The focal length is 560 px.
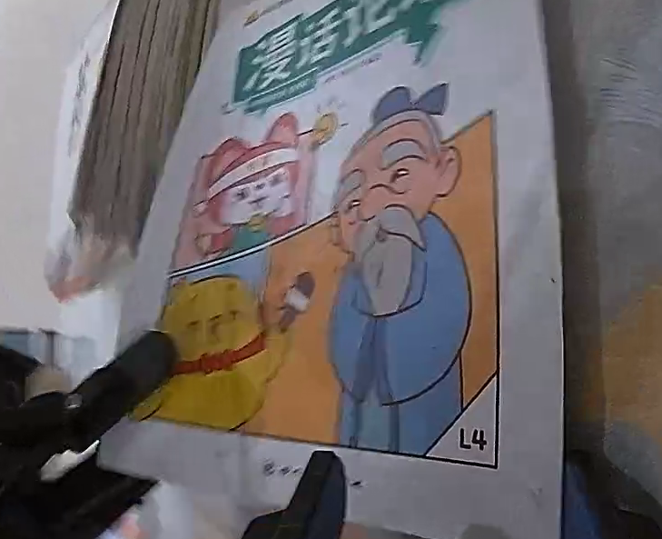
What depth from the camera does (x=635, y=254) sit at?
0.311 feet

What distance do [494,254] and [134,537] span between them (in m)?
0.378

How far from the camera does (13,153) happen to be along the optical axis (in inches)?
56.85

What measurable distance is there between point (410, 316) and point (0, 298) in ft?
5.398

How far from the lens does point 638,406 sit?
9.0 centimetres

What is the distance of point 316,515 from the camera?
0.301 feet

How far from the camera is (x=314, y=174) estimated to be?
7.11 inches

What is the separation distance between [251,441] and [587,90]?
13.3 cm

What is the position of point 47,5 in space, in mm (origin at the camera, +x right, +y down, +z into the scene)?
(-891, -794, 1407)

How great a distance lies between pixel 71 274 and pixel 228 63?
180 mm

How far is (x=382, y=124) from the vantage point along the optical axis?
0.523ft

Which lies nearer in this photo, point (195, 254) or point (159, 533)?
point (195, 254)

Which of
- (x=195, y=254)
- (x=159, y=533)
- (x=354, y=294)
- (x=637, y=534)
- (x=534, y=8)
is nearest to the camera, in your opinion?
(x=637, y=534)

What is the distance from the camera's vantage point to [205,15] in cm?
32.3

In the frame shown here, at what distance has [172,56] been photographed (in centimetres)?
31.1

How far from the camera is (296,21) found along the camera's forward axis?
213mm

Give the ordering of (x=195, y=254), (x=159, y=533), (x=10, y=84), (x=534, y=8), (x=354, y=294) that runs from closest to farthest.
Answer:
(x=534, y=8) < (x=354, y=294) < (x=195, y=254) < (x=159, y=533) < (x=10, y=84)

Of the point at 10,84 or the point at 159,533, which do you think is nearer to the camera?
the point at 159,533

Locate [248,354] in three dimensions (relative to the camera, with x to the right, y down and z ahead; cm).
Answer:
(-2.7, 2.6, 17.7)

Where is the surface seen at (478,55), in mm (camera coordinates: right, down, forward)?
(35, -55, 132)

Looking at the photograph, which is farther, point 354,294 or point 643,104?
point 354,294

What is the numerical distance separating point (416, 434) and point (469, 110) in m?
0.081

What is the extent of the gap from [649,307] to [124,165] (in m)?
0.269
